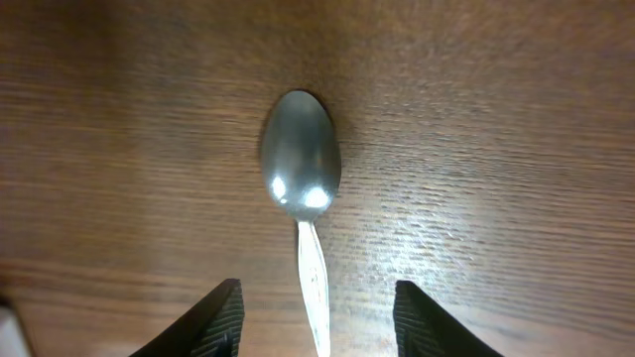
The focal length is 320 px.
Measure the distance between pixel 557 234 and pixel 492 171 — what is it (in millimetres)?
44

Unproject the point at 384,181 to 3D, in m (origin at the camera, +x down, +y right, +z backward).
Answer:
(0.002, 0.026, -0.122)

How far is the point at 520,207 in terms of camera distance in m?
0.126

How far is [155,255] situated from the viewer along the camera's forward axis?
0.457 feet

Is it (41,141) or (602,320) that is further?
(602,320)

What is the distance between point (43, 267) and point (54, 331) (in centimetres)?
4.3

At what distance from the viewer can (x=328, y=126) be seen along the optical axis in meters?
0.111

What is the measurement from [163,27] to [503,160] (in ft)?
0.408

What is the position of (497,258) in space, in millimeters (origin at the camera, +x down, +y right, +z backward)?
(35, 78, -136)

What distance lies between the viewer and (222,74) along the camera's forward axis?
10.6 cm

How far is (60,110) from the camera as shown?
0.112 metres

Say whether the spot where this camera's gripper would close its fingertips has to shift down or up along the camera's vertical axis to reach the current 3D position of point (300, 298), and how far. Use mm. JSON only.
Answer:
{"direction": "down", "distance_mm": 21}

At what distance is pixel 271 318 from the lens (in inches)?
6.09

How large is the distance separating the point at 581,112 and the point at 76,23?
6.62 inches

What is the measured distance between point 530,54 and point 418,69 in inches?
1.39

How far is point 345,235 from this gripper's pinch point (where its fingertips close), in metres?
0.042

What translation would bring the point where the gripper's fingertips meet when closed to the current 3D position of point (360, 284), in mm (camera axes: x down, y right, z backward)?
(13, 21, -49)

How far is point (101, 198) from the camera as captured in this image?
0.417ft

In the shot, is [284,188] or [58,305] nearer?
[284,188]

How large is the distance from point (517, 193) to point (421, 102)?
55 millimetres

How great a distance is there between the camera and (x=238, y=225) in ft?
0.431

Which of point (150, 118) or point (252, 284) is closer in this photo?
point (150, 118)

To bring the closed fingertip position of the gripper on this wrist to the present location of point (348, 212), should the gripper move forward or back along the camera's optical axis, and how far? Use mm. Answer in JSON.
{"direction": "forward", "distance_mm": 33}

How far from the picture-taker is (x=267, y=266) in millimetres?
141

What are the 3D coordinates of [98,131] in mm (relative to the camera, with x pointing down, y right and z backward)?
(-17, -78, -115)
